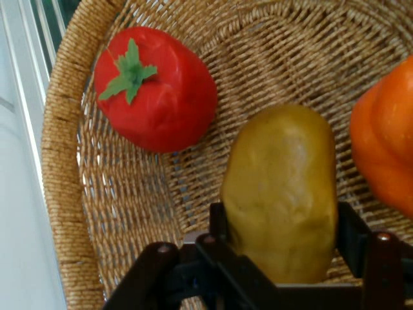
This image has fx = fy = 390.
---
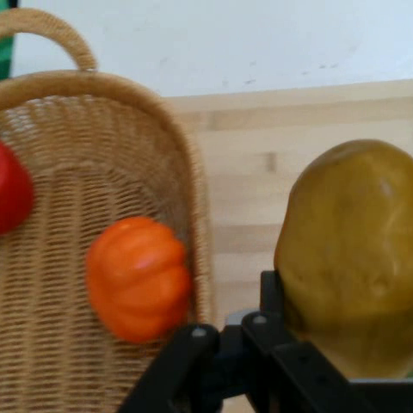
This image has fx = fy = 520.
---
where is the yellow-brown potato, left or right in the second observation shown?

Right.

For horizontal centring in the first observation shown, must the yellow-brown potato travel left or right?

Left.

